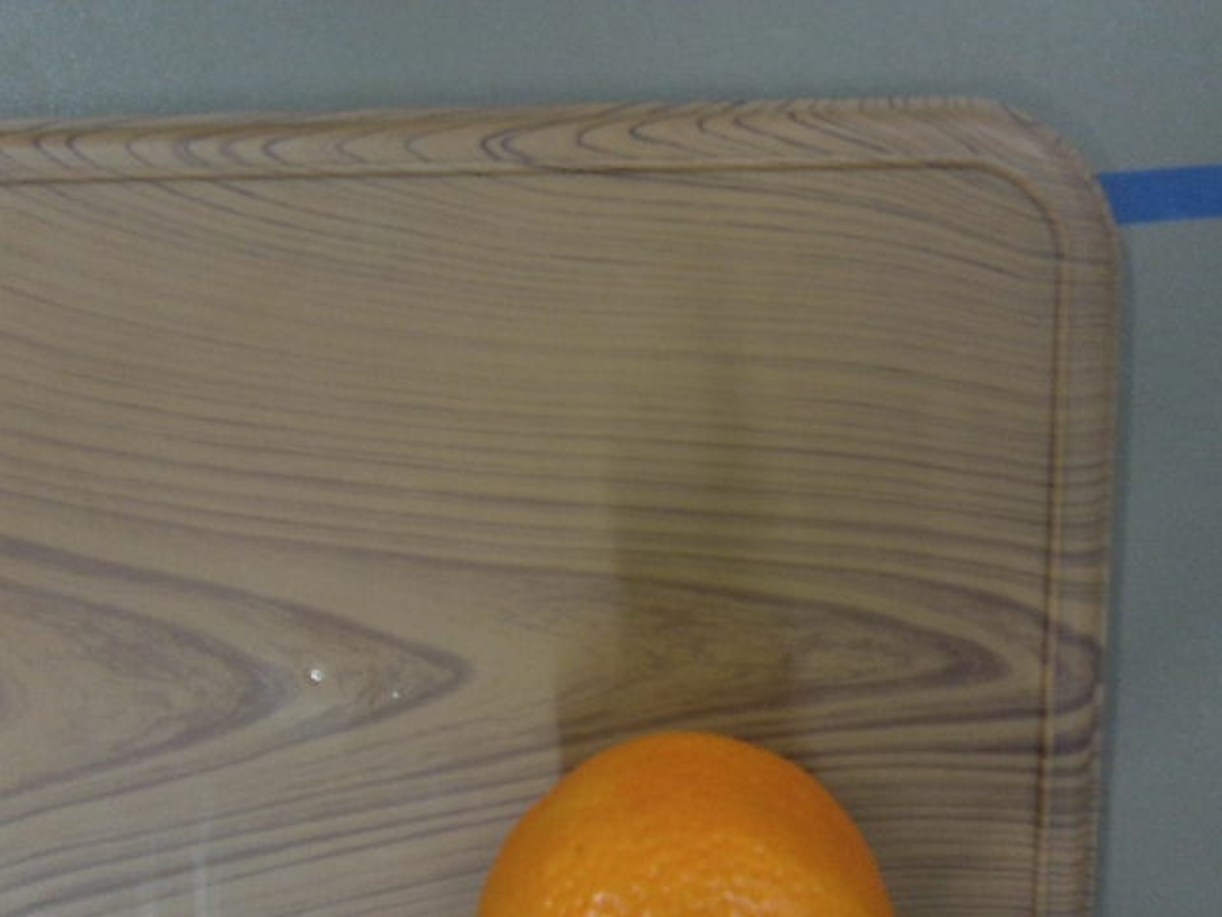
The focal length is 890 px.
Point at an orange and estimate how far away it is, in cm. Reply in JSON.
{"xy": [688, 831], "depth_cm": 13.4}
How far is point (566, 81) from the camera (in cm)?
17.4
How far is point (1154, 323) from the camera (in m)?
0.170
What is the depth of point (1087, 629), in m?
0.167
